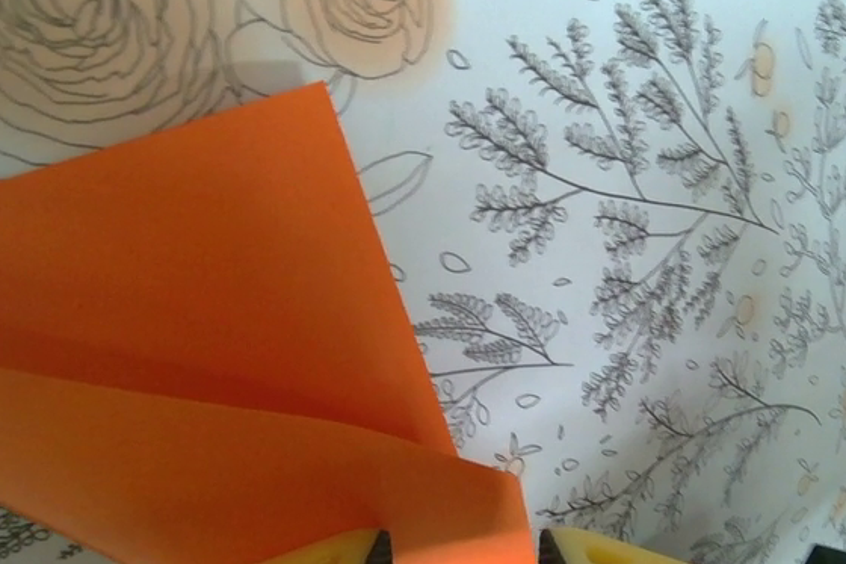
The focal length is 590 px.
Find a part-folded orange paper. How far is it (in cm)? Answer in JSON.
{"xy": [200, 396], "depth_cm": 9.1}
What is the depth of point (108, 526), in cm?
8.5
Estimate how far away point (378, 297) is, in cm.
10.5
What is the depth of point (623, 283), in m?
0.143
